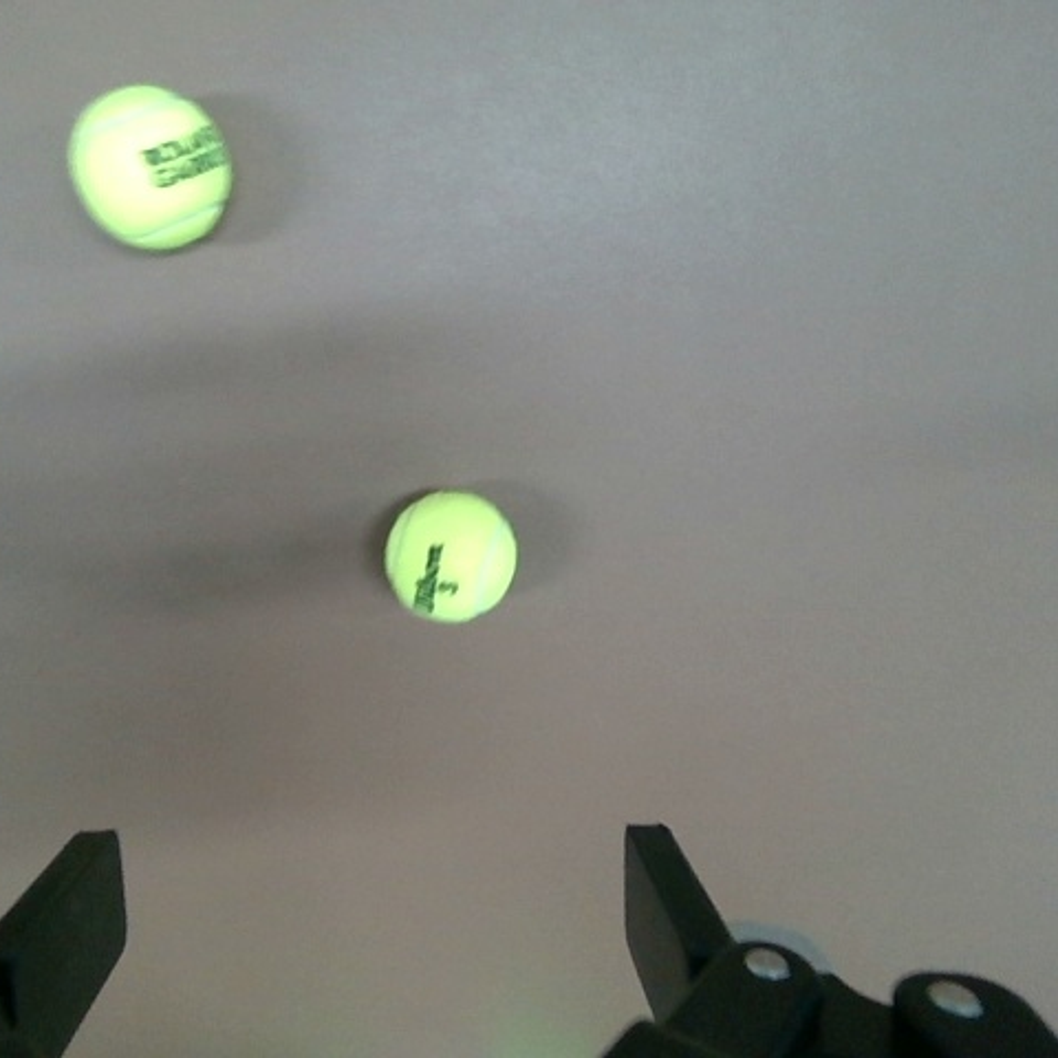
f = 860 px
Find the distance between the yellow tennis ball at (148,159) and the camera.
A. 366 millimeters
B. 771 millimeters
A
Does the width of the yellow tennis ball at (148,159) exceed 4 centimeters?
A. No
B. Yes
B
